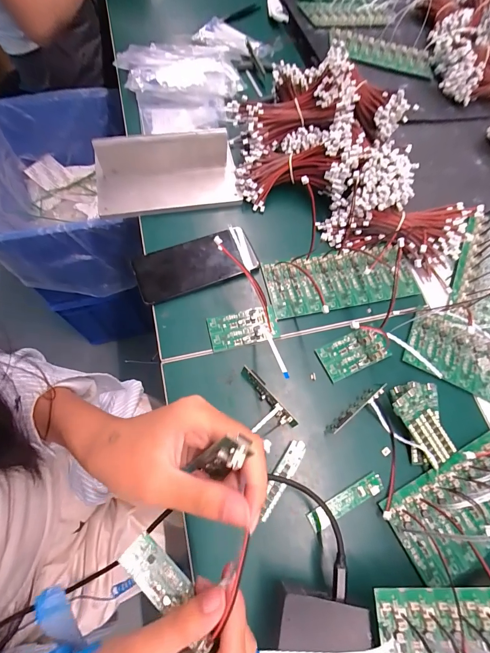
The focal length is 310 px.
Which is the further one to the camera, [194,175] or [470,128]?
[470,128]

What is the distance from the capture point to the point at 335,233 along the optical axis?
1.418 ft

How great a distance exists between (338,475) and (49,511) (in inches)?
13.11

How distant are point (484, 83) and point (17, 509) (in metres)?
0.927

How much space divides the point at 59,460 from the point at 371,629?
1.203 feet

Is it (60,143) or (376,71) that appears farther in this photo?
(60,143)

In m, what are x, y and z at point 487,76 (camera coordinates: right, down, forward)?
(0.416, -0.430, 0.551)

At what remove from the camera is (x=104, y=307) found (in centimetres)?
85.9

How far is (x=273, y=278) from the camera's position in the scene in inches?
16.06

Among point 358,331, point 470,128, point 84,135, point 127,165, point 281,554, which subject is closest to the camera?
point 281,554

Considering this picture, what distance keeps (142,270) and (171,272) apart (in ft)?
0.114

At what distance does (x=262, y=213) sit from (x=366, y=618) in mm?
447

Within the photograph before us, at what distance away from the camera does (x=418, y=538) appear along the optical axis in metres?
0.304

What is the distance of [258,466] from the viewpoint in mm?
167

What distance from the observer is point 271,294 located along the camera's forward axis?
40.0cm

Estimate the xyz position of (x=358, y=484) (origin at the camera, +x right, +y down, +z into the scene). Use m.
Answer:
(0.116, 0.162, 0.323)

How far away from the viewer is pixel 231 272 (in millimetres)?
399

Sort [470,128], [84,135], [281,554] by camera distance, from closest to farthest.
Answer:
[281,554] → [470,128] → [84,135]

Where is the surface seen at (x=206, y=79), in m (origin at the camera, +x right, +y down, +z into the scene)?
(-0.062, -0.399, 0.510)

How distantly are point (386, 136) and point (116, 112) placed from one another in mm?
617

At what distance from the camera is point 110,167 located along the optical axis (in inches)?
16.89

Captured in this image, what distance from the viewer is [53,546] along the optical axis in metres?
0.362

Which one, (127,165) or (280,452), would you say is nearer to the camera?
(280,452)
